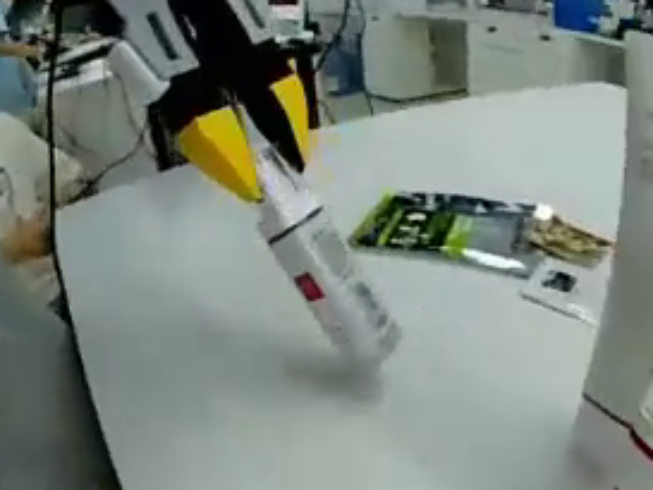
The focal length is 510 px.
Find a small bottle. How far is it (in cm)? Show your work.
Position in the image: (300, 235)
Opposite edges: (288, 277), (342, 242)
Apparent size = sqrt((342 - 288)^2 + (277 - 242)^2) = 64 px
Physical size: about 3.3 cm
Distance from the camera = focal length * physical size / apparent size = 510 * 3.3 / 64 = 26.3 cm
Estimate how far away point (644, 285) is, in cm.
16.8
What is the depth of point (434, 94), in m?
3.793
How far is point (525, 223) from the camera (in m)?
0.415
